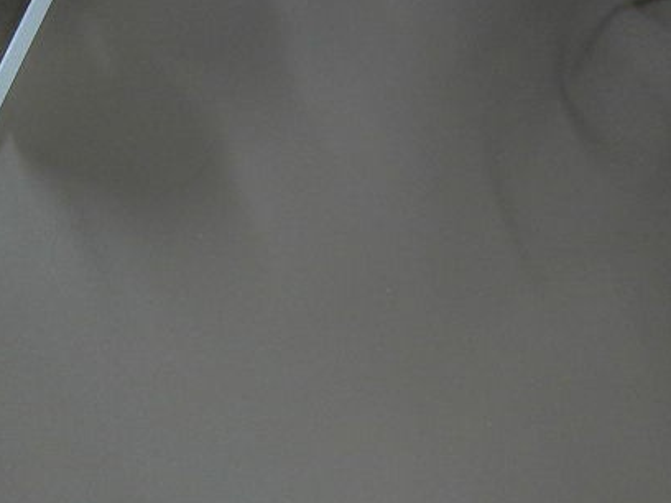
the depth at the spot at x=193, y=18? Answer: approximately 0.401 metres
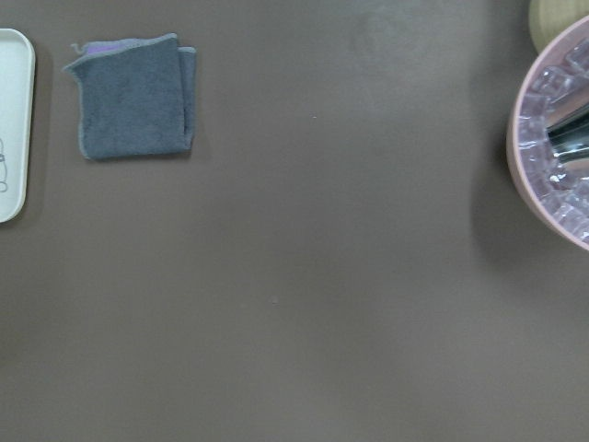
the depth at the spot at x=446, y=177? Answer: approximately 0.419 metres
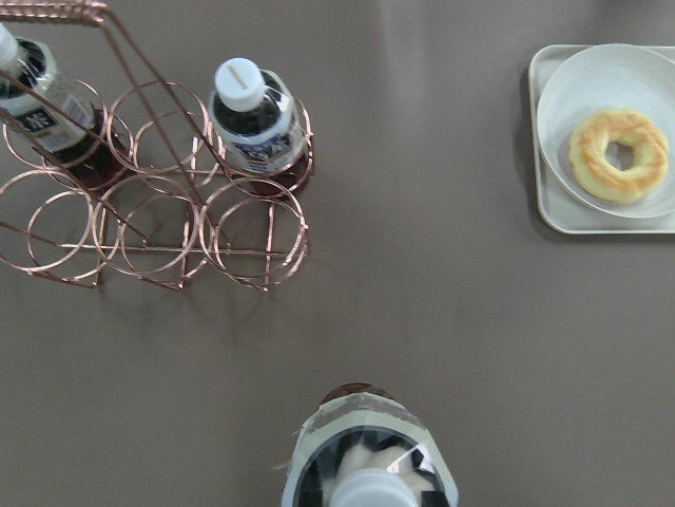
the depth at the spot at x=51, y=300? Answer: approximately 0.497 metres
